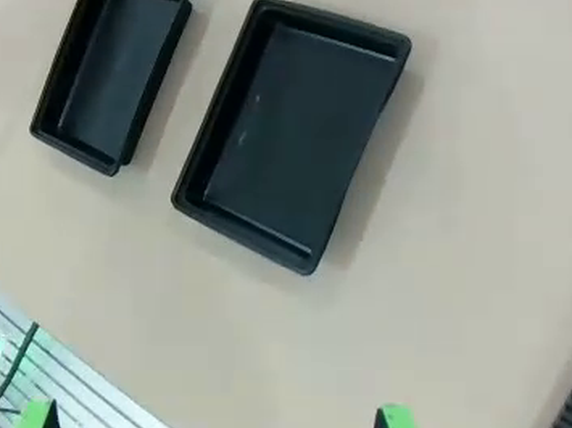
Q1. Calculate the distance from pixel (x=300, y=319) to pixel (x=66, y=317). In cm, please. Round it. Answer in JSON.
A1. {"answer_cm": 26}

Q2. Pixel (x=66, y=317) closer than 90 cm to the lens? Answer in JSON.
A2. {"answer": true}

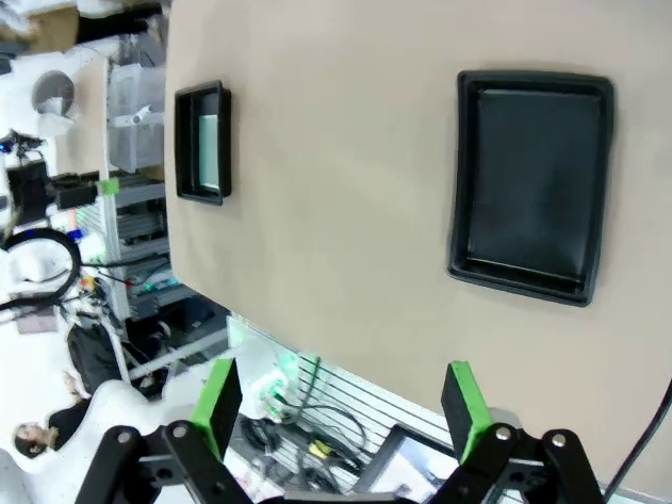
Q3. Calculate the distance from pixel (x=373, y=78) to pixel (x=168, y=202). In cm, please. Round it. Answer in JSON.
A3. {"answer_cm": 52}

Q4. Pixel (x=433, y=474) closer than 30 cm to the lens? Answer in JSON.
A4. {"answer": false}

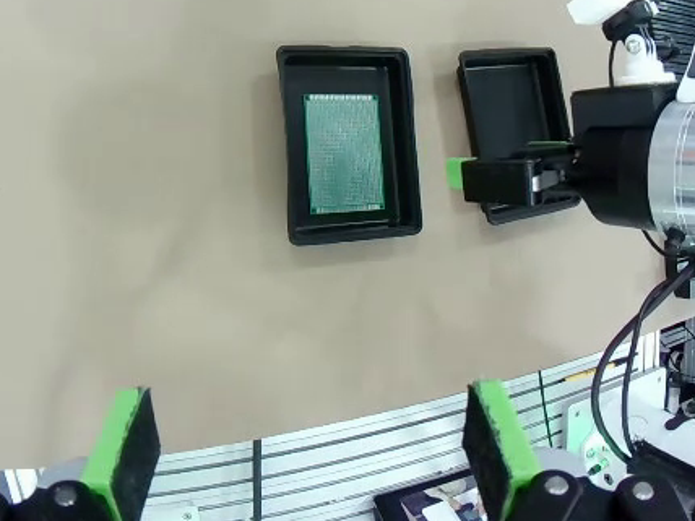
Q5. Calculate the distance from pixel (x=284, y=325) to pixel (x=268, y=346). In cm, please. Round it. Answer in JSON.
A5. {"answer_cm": 3}

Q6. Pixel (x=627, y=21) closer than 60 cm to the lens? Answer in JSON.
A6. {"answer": true}

